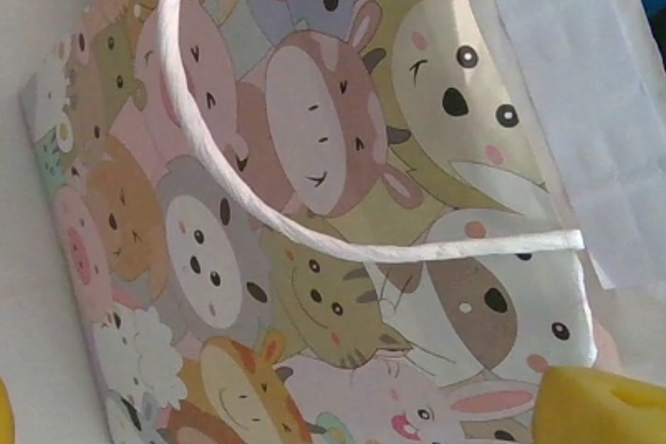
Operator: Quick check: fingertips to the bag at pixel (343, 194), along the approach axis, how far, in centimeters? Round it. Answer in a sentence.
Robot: The forward distance from the fingertips along the tool axis to the bag at pixel (343, 194) is 10 centimeters.
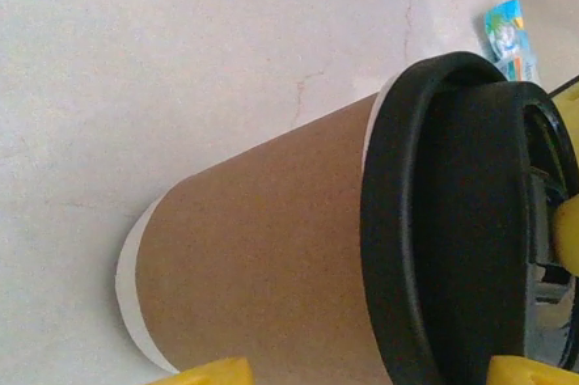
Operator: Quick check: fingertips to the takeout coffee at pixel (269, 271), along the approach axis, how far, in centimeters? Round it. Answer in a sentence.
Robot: The forward distance from the fingertips along the tool axis to the takeout coffee at pixel (269, 271) is 2 centimeters.
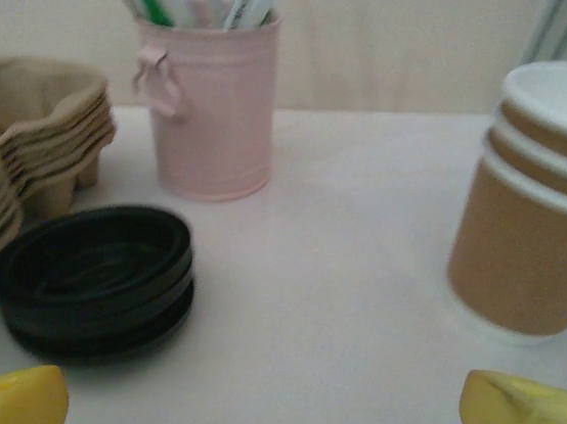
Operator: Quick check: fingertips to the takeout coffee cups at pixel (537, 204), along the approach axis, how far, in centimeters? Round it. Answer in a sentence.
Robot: The forward distance from the fingertips along the tool axis to the takeout coffee cups at pixel (537, 204) is 8 centimeters.
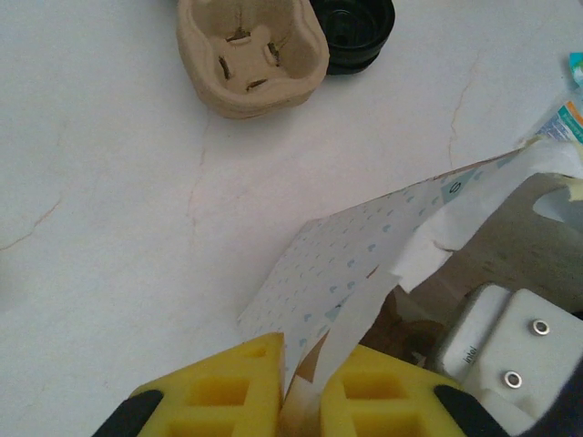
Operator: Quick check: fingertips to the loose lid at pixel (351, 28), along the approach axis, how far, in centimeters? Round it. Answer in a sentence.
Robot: The forward distance from the fingertips along the tool axis to the loose lid at pixel (351, 28) is 32 centimeters.
